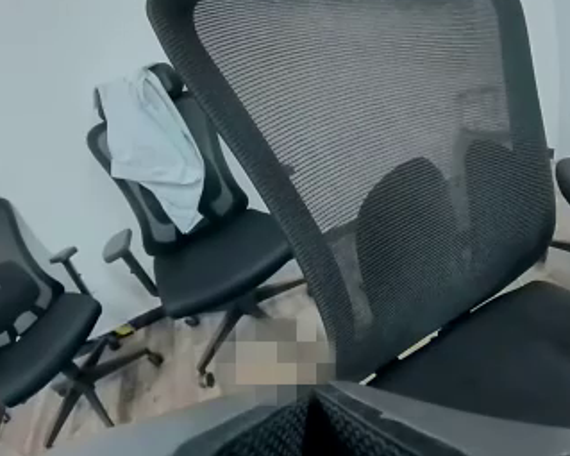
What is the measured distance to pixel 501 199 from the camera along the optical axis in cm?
30.6

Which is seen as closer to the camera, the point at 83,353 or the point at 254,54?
the point at 254,54

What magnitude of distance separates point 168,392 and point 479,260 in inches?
46.08

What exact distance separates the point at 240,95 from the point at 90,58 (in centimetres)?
115.8

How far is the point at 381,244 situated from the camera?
10.94 inches

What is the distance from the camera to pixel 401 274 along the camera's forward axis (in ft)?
0.945

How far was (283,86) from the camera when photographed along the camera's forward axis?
0.245 meters

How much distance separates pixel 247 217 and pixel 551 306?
100.1 centimetres

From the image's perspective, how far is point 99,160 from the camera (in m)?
0.919

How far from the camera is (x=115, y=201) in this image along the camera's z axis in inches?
44.19

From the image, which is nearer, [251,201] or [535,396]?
[535,396]

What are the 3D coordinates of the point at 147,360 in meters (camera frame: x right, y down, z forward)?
(-0.672, 0.623, 1.149)

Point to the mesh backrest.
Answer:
[365, 109]

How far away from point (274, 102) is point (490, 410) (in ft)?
1.503

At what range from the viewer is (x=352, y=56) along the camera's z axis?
255 mm

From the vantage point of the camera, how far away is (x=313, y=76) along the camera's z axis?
25.0 centimetres

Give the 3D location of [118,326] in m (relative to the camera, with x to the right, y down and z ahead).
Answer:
(-0.930, 0.528, 1.330)
